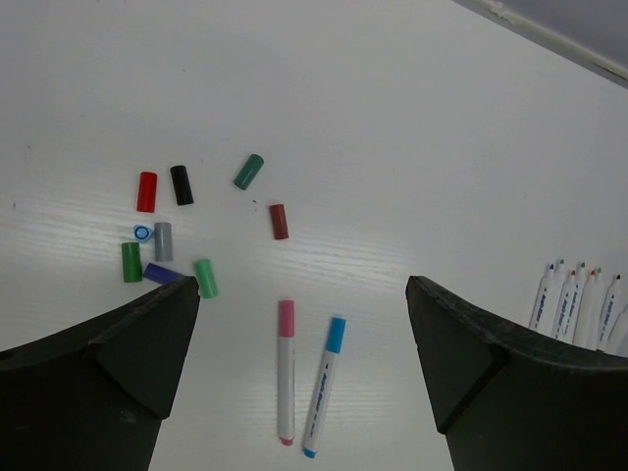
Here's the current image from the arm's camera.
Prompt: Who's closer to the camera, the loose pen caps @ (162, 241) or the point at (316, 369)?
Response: The loose pen caps @ (162, 241).

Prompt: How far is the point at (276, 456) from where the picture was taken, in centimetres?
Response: Approx. 32.6 cm.

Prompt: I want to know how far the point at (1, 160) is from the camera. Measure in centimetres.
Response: Approx. 26.2 cm.

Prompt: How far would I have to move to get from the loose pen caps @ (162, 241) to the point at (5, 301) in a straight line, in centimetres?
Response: Approx. 10.9 cm.

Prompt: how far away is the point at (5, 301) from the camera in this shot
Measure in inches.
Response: Approx. 10.2 in.

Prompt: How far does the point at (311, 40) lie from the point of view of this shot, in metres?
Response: Approx. 0.351 m.

